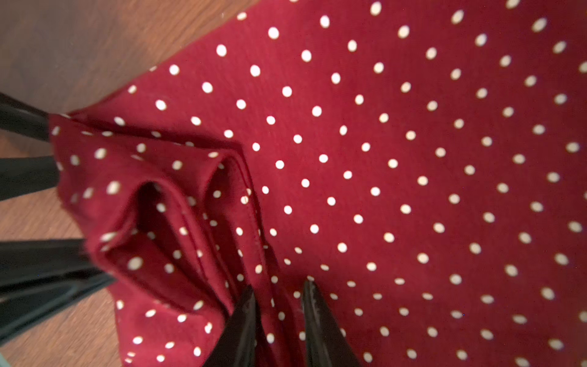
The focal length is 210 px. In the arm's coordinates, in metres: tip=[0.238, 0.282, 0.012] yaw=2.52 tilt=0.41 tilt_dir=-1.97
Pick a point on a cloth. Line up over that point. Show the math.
Cloth: pixel (353, 146)
Where the gripper would land: (288, 299)
Error right in the image ≈ 0.027 m
Error up in the image ≈ 0.066 m
Image right, in the arm's axes = (cos(yaw), sin(yaw)) = (cos(2.52), sin(2.52)) = (-0.813, 0.582)
Image up, in the arm's axes = (-sin(yaw), cos(yaw)) = (-0.582, -0.813)
Move = error right × image right + error up × image up = 0.027 × (-0.813, 0.582) + 0.066 × (-0.582, -0.813) = (-0.060, -0.038) m
Target = tip + move = (0.238, 0.282) + (-0.060, -0.038) = (0.178, 0.244) m
Distance to move = √((-0.060)² + (-0.038)²) = 0.071 m
Already lined up (within 0.02 m)? 0.071 ≥ 0.02, so no
